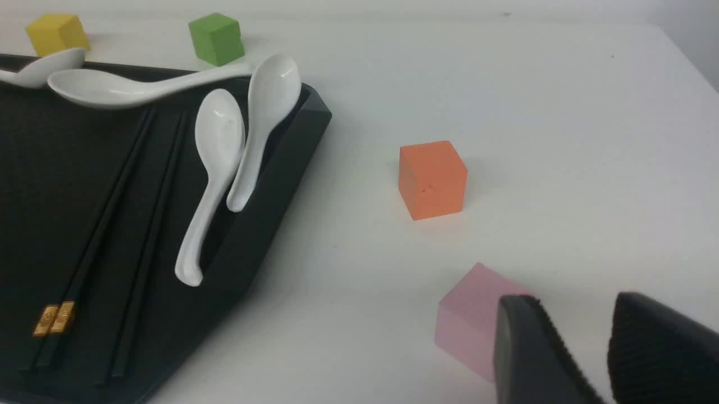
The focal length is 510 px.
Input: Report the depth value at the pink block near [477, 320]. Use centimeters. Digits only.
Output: 22.6
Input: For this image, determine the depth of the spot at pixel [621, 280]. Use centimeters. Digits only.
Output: 28.3
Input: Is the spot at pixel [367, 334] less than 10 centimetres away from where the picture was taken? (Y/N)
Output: N
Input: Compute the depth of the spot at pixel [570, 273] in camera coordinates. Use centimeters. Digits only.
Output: 28.7
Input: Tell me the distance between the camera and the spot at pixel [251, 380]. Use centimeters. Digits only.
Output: 24.1
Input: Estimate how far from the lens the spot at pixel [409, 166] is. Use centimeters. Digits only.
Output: 30.7
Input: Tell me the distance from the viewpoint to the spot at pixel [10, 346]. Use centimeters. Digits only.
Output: 25.2
